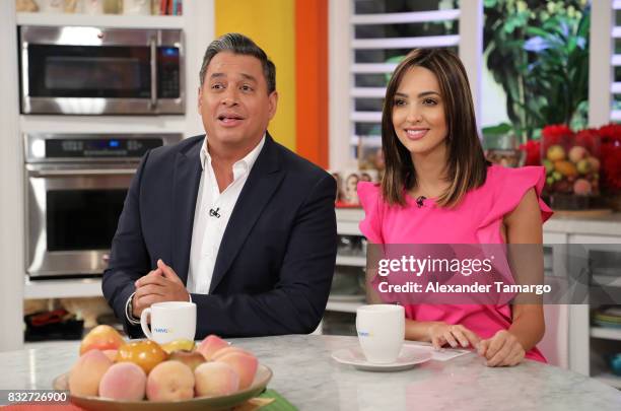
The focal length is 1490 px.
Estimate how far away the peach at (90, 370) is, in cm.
227.4
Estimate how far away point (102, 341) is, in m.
2.459
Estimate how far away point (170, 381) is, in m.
2.236
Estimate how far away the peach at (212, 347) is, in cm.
236.9
